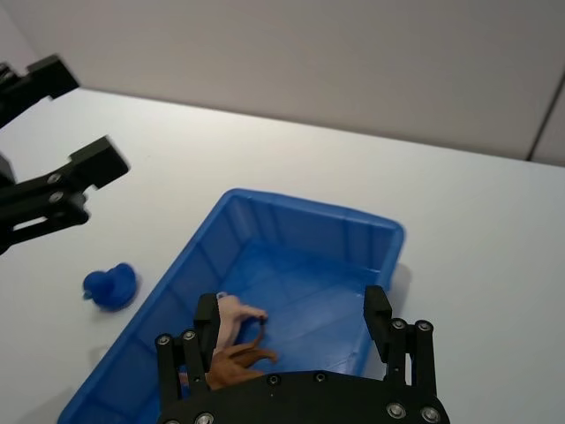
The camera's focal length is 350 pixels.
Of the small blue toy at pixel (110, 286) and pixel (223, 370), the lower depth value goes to pixel (223, 370).
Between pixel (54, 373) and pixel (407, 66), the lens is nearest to pixel (54, 373).
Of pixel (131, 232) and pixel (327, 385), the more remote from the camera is pixel (131, 232).
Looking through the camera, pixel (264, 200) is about 13.4 in away.
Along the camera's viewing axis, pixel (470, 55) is 14.5 in out.
